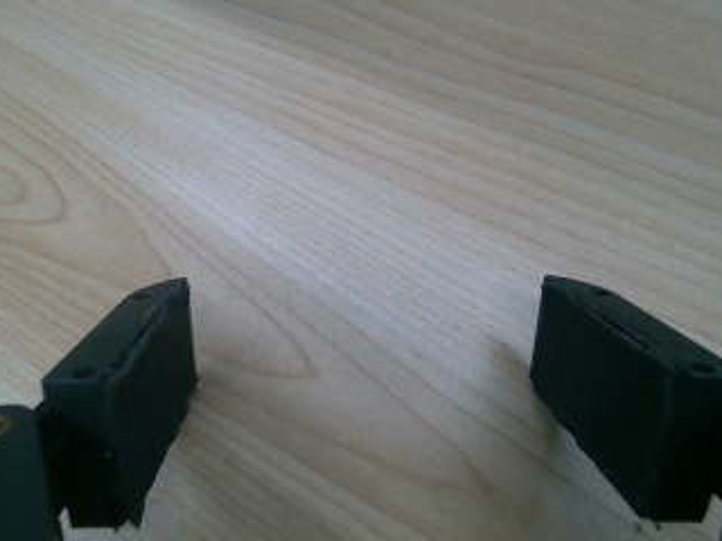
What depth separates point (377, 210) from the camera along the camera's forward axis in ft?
0.466

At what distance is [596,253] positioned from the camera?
0.454 feet

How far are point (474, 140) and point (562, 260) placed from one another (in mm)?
48

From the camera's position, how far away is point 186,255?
13.1 centimetres

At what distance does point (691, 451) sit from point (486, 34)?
0.164 meters

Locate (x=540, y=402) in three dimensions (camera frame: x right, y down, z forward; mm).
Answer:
(43, 32, 121)

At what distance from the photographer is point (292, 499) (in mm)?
101

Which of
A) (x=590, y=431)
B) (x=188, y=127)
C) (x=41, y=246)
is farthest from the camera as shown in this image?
(x=188, y=127)

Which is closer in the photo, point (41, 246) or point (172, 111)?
point (41, 246)

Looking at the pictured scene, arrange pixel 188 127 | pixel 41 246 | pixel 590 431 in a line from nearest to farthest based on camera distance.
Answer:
pixel 590 431 < pixel 41 246 < pixel 188 127

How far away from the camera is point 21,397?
0.107 meters

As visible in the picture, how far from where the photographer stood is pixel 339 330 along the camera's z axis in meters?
0.122

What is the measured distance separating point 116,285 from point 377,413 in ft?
0.247

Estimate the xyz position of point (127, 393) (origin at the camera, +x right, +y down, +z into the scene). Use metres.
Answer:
(-0.032, 0.017, 0.064)

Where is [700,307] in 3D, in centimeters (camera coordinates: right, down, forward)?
(8.6, 0.9, 13.1)

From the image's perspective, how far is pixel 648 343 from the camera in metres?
0.071

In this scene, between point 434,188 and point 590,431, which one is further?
point 434,188

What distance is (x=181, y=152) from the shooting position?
149mm

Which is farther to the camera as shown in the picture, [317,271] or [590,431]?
[317,271]

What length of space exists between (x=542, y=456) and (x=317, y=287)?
0.213 ft

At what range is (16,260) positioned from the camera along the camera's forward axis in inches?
4.97

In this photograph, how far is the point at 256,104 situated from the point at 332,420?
0.351ft

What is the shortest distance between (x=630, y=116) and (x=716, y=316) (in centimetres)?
7.3
